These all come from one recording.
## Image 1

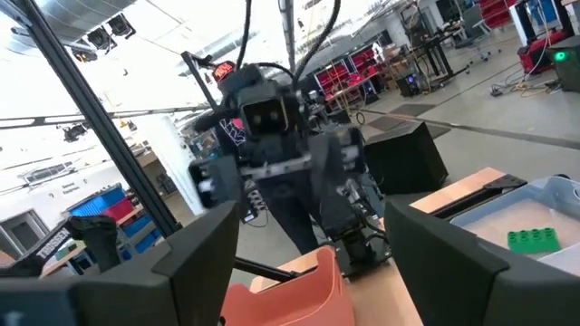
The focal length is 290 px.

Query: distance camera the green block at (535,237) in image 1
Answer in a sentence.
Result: The distance between the lens and the green block at (535,237) in image 1 is 466 mm.
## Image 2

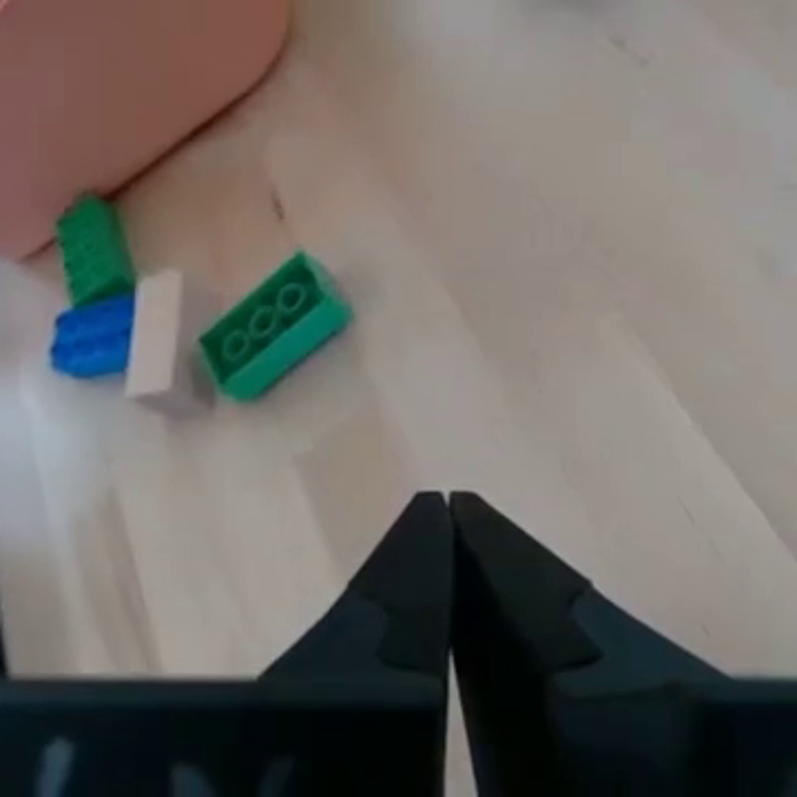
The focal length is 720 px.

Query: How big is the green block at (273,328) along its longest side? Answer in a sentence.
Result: The span of the green block at (273,328) along its longest direction is 66 mm.
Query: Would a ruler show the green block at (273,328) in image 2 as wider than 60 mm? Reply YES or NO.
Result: NO
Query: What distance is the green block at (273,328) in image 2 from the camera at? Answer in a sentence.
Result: Seen from the camera, the green block at (273,328) in image 2 lies at a depth of 303 mm.
